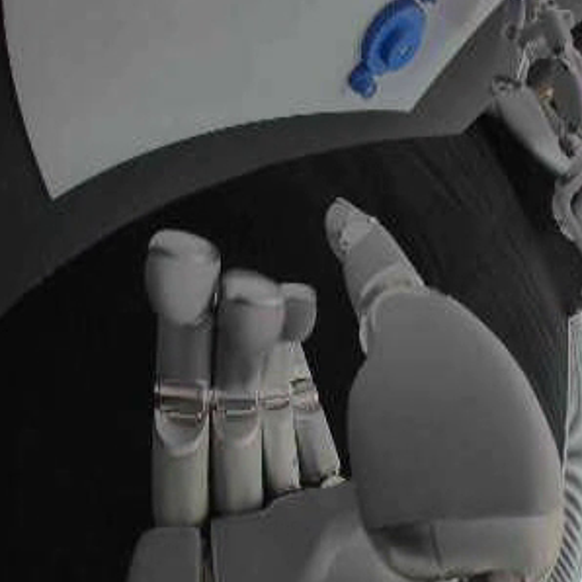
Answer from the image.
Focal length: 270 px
Q1. Range to the spot at pixel 428,243?
A1. 0.980 metres.

Q2. What's the distance from my viewpoint to the spot at pixel 514,297?
A2. 1.166 metres.

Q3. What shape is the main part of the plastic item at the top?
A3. It is round, like a disc.

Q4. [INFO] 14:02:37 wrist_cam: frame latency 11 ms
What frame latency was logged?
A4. 11 ms

Q5. Estimate how far from the lens the spot at pixel 206,122 is.
A5. 0.169 metres.

Q6. Nearer to camera: the blue wheel located at 389,45, or the spot at pixel 534,352?
A6. The blue wheel located at 389,45.

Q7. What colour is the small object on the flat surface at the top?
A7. It is blue.

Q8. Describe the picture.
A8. A grey robotic hand is held over a dark area, with a pale flat surface holding a small plastic item above it and part of another robotic hand at the upper right.

